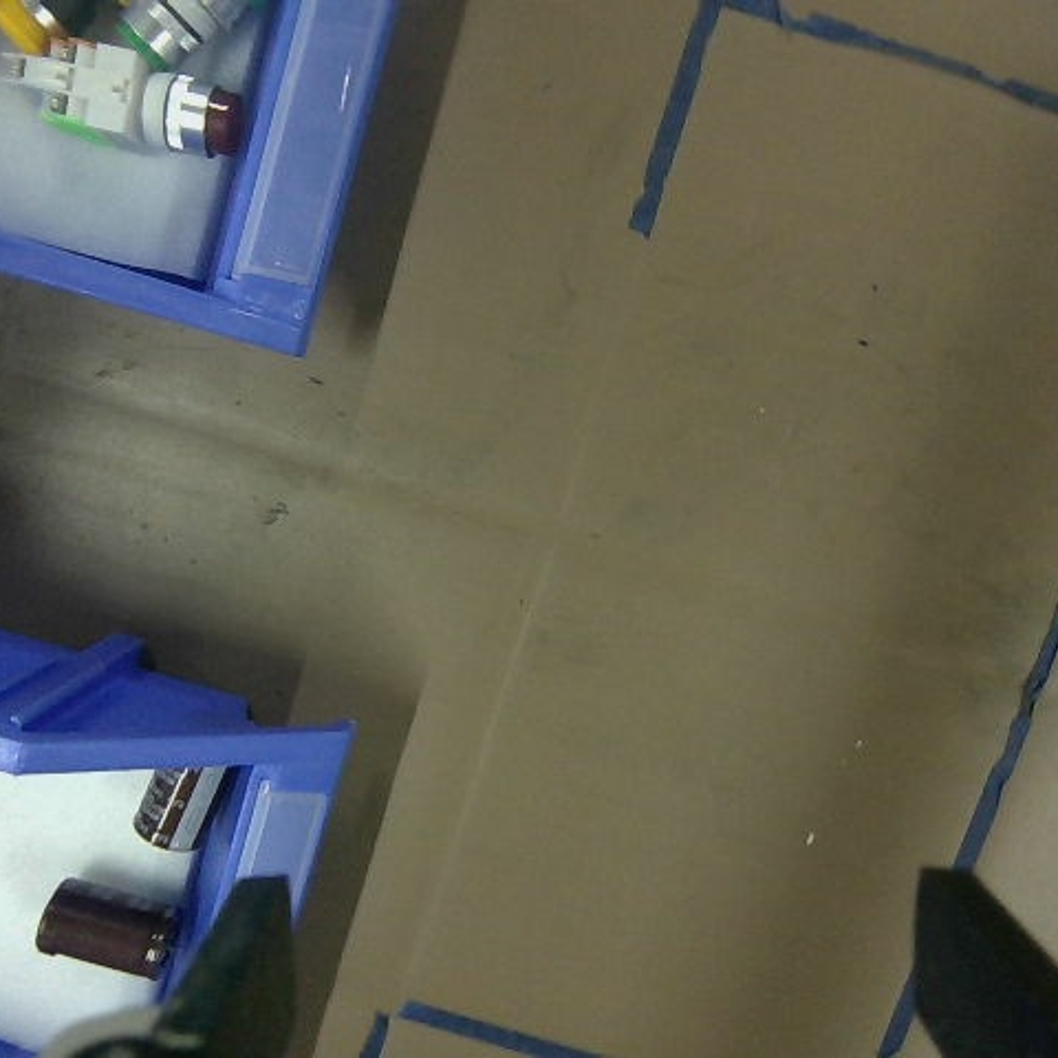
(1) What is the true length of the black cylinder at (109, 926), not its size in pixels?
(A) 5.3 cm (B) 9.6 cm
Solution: A
